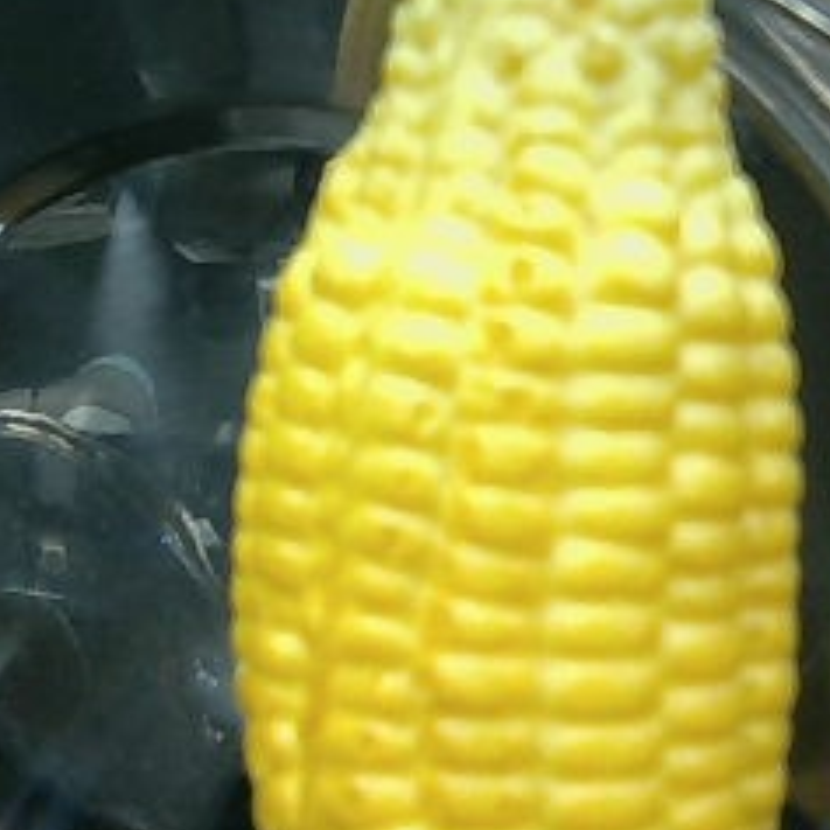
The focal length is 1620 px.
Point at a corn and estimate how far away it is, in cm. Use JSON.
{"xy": [516, 576], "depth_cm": 10.6}
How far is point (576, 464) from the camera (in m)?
0.105
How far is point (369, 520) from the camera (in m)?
0.109
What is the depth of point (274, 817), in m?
0.117
